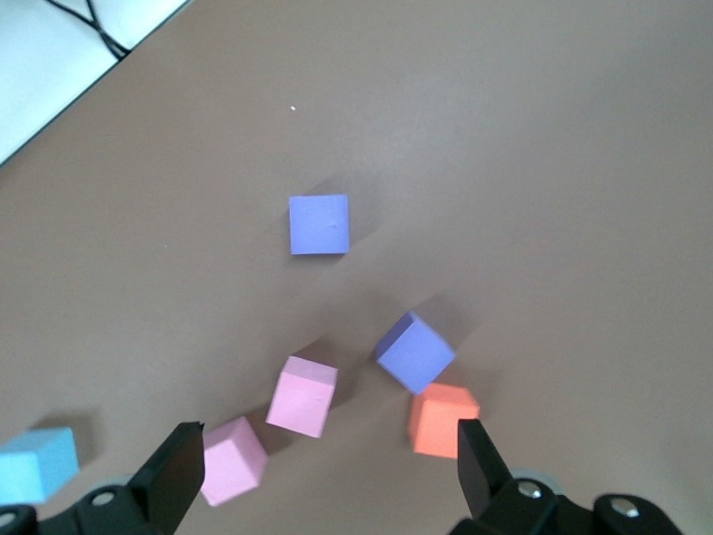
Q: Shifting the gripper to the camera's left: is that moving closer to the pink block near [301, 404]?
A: Yes.
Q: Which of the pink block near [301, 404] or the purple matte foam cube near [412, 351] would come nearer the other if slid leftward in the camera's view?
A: The purple matte foam cube.
